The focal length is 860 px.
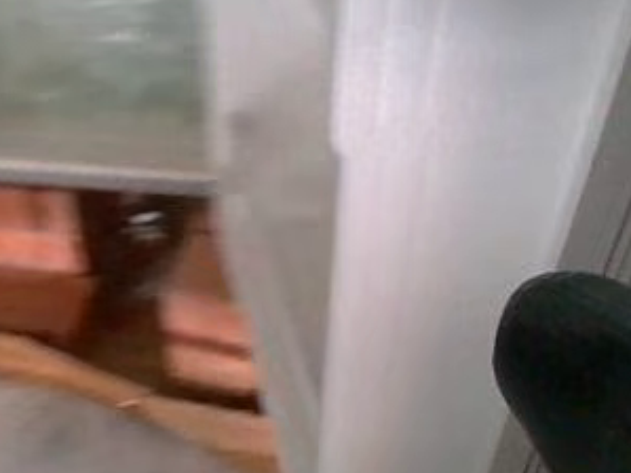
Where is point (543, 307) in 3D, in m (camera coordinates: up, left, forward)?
(-0.008, -0.024, 0.098)

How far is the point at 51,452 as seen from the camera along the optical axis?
88.5 centimetres

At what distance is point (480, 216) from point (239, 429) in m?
0.524

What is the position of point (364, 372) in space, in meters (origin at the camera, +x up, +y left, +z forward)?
(-0.073, -0.024, 0.465)

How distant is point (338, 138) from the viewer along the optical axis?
0.376m

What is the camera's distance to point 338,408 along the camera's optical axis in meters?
0.486

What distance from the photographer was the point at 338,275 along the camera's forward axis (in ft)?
1.397

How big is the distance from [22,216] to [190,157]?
221mm

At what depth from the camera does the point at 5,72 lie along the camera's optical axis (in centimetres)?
90.5

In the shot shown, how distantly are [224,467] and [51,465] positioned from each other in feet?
0.602

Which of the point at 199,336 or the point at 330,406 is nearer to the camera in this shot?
the point at 330,406

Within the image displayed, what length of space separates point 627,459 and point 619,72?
0.295 meters

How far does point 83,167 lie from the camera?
2.829 ft

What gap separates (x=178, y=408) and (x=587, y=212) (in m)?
0.571

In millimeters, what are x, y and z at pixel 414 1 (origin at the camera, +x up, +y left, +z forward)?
(89, -36, 339)

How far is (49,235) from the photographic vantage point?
0.951m

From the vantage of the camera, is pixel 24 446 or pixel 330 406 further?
pixel 24 446

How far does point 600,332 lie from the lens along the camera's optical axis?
0.088m

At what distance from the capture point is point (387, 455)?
1.699 ft

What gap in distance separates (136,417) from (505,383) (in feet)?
2.822
